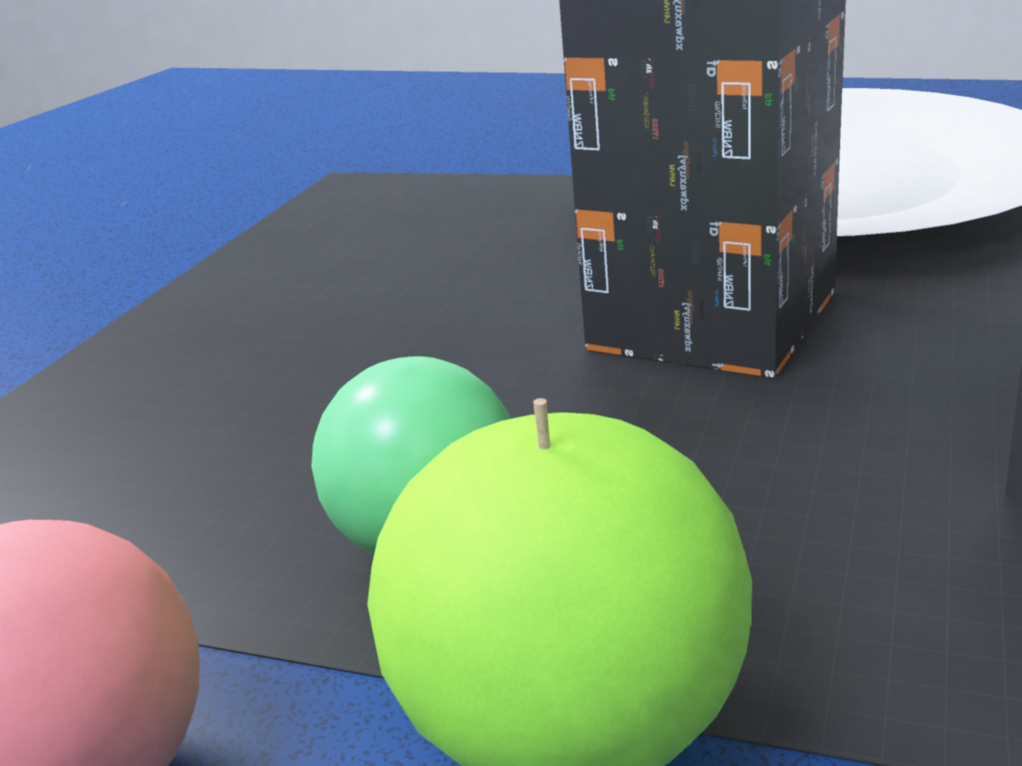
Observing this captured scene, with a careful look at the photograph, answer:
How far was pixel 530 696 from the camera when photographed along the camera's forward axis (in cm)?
20.3

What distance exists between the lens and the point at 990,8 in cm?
265.6

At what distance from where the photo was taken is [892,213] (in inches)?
20.04

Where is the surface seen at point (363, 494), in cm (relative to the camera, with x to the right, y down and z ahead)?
(-3.8, 2.8, 28.8)

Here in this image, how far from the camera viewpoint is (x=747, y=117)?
354mm

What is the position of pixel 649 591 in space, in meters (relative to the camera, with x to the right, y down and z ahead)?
(0.025, 0.038, 0.205)

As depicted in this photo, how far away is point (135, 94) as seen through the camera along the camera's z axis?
0.920 meters

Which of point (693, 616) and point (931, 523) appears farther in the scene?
point (931, 523)

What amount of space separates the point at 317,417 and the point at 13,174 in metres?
0.449

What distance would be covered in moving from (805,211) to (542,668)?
9.49 inches

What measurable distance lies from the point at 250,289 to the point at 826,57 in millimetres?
268

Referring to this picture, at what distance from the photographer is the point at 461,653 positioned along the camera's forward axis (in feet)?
0.676

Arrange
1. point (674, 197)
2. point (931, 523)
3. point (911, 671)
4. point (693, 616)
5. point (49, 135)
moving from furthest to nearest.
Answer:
point (49, 135), point (674, 197), point (931, 523), point (911, 671), point (693, 616)

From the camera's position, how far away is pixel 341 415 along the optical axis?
0.295m

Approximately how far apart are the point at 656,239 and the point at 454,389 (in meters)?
0.125

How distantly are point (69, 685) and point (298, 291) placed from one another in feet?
1.018

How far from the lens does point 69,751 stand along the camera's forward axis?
0.213 meters

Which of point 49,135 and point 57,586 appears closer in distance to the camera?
point 57,586

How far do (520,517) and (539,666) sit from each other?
1.06 inches

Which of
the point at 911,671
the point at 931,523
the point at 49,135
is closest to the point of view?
the point at 911,671

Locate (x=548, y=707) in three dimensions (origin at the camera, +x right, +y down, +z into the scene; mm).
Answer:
(7, 58, 203)

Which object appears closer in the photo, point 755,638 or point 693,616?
point 693,616

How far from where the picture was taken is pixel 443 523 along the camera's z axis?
215 mm
